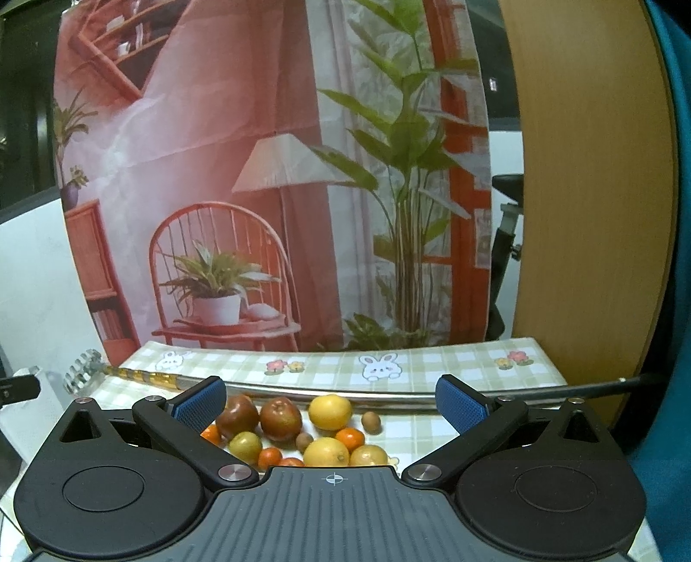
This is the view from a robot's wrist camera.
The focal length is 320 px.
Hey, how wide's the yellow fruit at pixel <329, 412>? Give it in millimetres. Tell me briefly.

The yellow fruit at pixel <329, 412> is roughly 59 mm across.

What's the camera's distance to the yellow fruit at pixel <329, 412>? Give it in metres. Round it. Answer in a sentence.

Relative to the camera, the yellow fruit at pixel <329, 412> sits at a depth of 0.42 m.

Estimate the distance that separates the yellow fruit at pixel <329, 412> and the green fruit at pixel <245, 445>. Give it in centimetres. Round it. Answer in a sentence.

In the real scene, the yellow fruit at pixel <329, 412> and the green fruit at pixel <245, 445> are separated by 12 cm, point to point.

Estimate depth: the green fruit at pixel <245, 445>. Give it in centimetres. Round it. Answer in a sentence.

From the viewpoint of this photo, the green fruit at pixel <245, 445> is 38 cm away.

